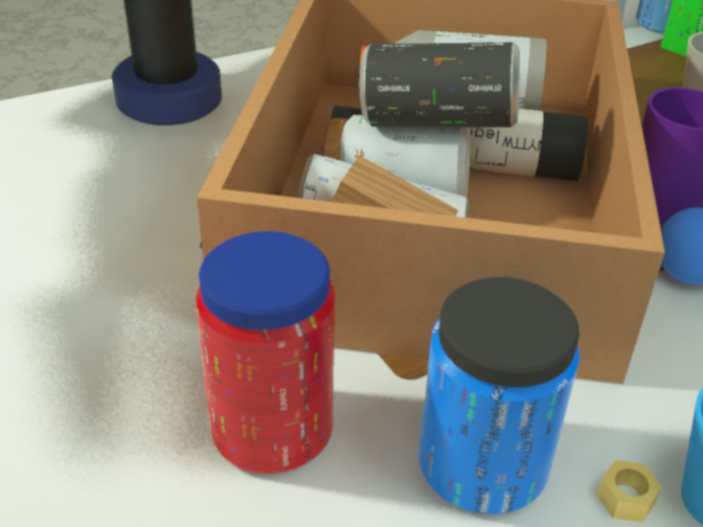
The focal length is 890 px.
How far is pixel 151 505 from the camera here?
0.541 meters

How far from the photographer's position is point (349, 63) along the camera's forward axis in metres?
0.930

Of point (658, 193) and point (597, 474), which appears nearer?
point (597, 474)

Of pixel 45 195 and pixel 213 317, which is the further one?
pixel 45 195

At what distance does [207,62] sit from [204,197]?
0.374 meters

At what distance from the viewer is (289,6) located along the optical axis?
275.8 cm

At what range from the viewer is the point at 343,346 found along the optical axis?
644mm

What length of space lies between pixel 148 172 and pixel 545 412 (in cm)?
47.5

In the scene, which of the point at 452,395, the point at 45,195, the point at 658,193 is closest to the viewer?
the point at 452,395

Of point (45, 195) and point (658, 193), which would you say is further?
point (45, 195)

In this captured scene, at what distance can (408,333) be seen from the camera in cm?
62.5

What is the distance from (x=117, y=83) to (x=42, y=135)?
0.087 meters

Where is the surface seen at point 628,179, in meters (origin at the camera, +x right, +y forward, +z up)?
(0.199, 0.630, 0.061)

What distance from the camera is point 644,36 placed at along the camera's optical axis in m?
1.082

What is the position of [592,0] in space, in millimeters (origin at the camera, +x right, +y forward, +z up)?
(235, 854, 256)

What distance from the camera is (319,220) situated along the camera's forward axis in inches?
22.65

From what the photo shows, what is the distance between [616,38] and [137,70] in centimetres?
45.5

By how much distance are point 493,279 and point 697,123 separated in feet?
1.131

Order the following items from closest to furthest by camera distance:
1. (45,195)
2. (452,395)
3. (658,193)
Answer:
1. (452,395)
2. (658,193)
3. (45,195)

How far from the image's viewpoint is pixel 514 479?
0.513 m

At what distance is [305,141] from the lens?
2.817 ft

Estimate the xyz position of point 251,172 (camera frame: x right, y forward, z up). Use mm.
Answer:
(-74, 667, 68)

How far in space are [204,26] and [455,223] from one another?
222.3cm
